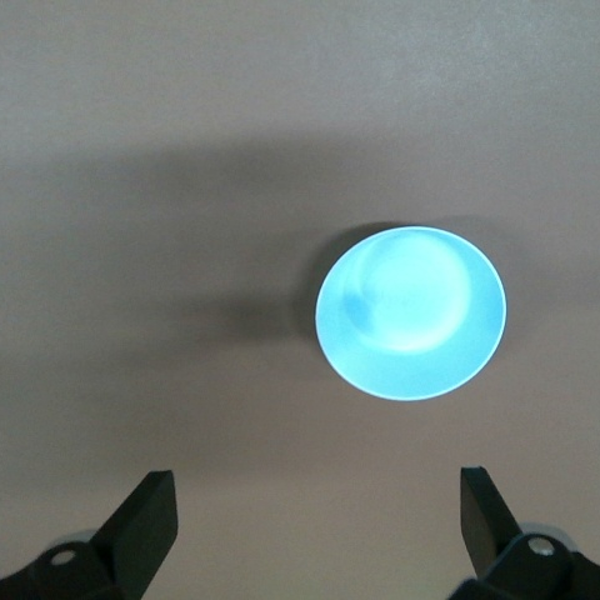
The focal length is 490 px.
Tell me if the blue bowl at [410, 318] is wider than 200 millimetres. -> No
